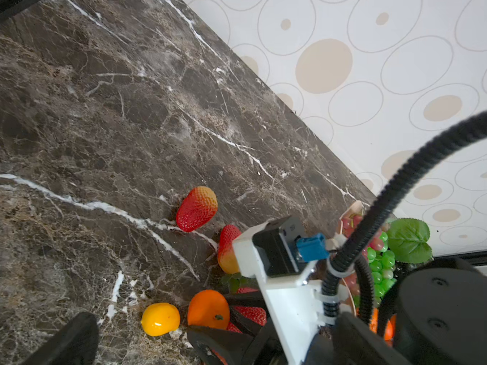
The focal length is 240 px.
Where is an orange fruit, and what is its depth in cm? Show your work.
Pixel: (209, 309)
Opposite edges: (189, 306), (228, 311)
Apparent span = sqrt((228 - 189)^2 + (311 - 306)^2) = 39 px
Real span ≈ 4.0 cm
Depth = focal length * real span / apparent span = 240 * 4.0 / 39 = 24.6 cm
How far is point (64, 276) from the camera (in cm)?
21.3
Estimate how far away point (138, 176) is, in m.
0.28
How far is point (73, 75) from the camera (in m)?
0.28
